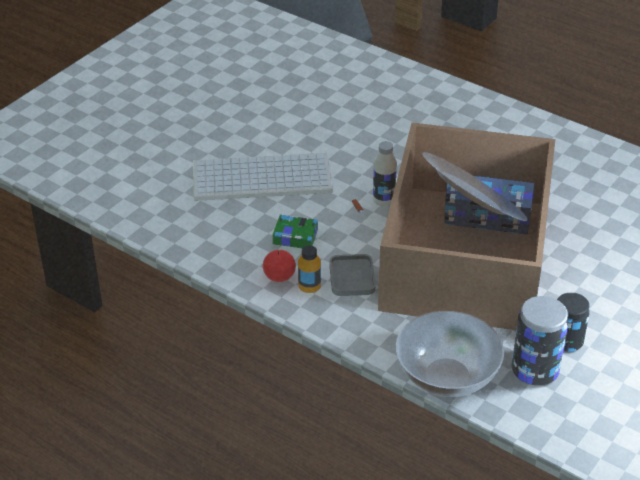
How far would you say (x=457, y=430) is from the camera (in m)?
3.50

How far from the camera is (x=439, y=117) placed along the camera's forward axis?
3.00m

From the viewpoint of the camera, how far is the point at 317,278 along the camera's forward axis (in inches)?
99.65

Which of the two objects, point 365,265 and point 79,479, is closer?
point 365,265

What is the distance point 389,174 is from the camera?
2.70m

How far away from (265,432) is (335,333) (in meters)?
1.10

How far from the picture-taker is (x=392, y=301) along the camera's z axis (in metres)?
2.48

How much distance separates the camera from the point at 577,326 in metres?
2.38

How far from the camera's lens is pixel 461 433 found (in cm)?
348.7

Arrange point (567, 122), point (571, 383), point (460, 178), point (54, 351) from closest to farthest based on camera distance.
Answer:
point (571, 383) < point (460, 178) < point (567, 122) < point (54, 351)

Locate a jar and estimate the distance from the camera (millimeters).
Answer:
(575, 319), 2368 millimeters

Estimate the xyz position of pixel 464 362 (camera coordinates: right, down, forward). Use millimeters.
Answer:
(270, 229, 2398)

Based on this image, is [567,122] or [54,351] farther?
[54,351]

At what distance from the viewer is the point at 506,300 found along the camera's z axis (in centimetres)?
242.4

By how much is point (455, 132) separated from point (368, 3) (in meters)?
2.62

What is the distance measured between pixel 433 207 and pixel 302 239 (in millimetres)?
308

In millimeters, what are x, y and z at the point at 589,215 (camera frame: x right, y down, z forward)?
(573, -52, 2727)

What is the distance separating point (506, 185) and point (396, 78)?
1.962ft

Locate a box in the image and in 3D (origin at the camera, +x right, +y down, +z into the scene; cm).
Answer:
(484, 218), at (34.0, -4.5, 265.7)
